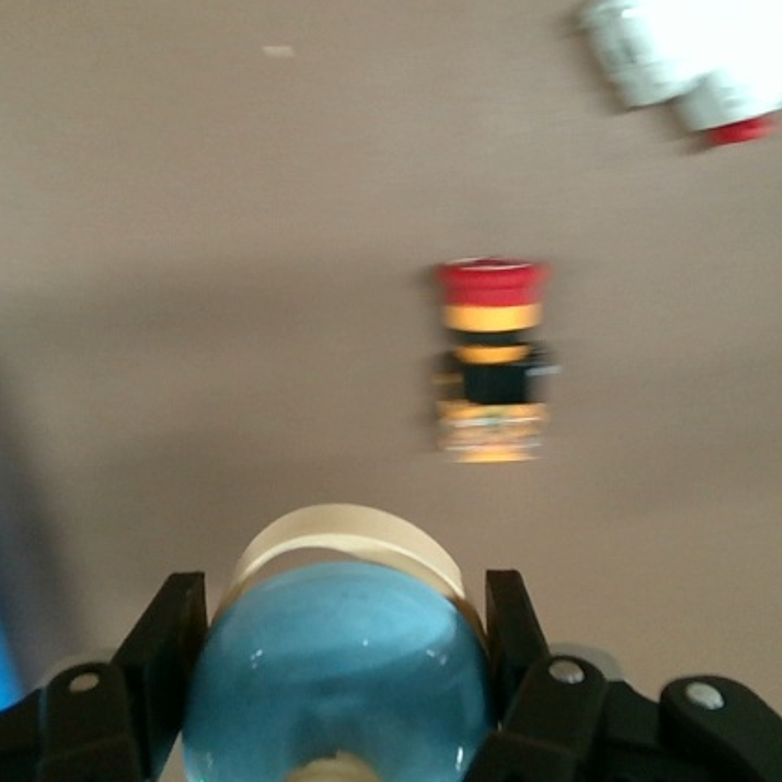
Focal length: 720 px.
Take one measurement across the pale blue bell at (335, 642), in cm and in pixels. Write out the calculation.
True size ≈ 4.9 cm
Edges: (207, 642), (483, 642)
Size in the image = 483 − 207 = 276 px
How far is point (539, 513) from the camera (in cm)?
31.5
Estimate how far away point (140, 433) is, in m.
0.30
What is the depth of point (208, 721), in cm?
11.8
